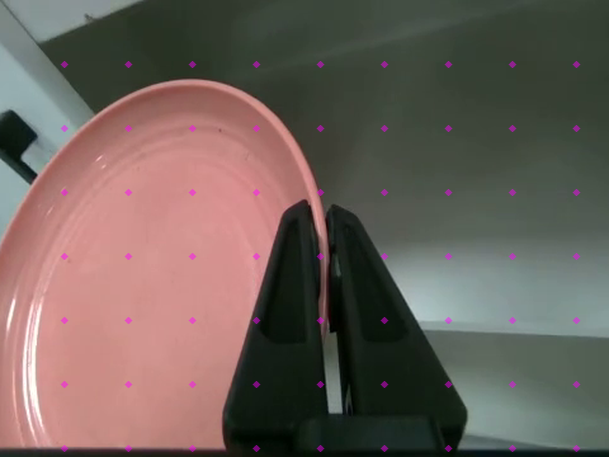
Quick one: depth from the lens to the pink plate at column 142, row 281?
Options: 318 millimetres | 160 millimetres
160 millimetres
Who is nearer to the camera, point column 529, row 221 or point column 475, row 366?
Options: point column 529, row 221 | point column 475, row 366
point column 529, row 221
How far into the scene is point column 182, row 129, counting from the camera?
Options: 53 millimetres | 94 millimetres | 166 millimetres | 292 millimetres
166 millimetres
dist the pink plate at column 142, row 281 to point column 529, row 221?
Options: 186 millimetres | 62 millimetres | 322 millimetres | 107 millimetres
322 millimetres
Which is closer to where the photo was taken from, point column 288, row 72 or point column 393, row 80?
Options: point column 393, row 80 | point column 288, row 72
point column 393, row 80
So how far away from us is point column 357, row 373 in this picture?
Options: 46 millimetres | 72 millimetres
72 millimetres
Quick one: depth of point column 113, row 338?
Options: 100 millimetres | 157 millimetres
157 millimetres
